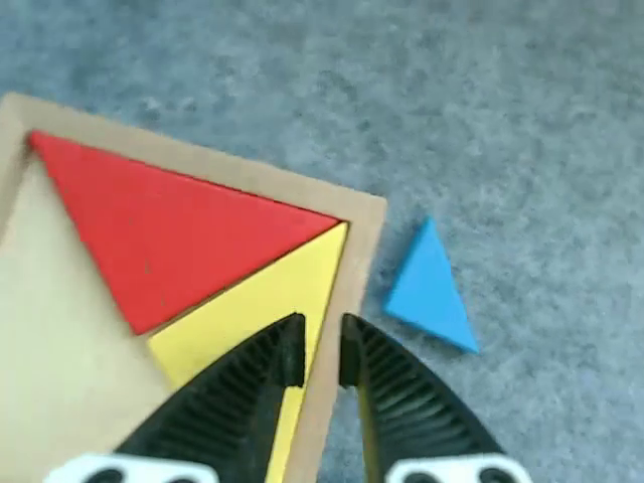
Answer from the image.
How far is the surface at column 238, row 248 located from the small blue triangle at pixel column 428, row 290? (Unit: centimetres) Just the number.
6.1

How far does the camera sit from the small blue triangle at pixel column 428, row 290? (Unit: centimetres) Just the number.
14.5

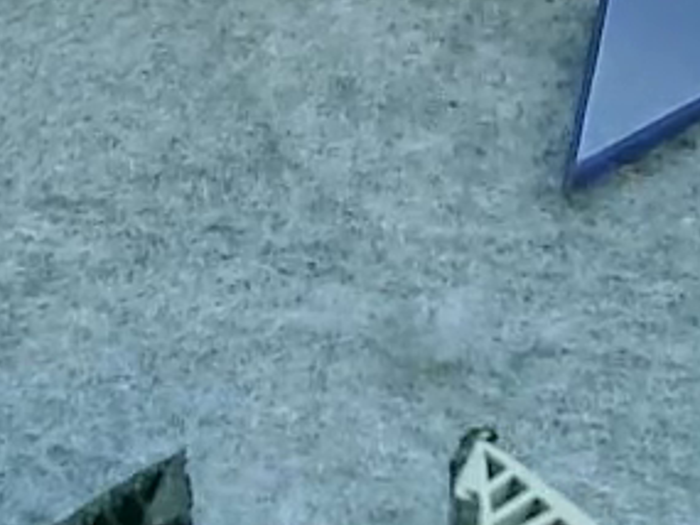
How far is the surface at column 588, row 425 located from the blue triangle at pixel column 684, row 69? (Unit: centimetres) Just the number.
7.2

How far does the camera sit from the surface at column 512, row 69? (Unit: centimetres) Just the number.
23.2

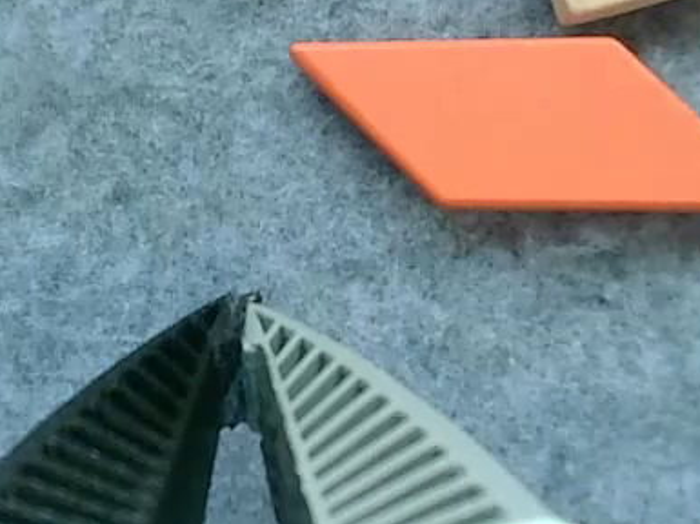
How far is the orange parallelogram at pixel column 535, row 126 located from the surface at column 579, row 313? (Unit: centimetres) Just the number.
3.0

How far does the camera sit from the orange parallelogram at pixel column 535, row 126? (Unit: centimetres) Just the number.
12.1

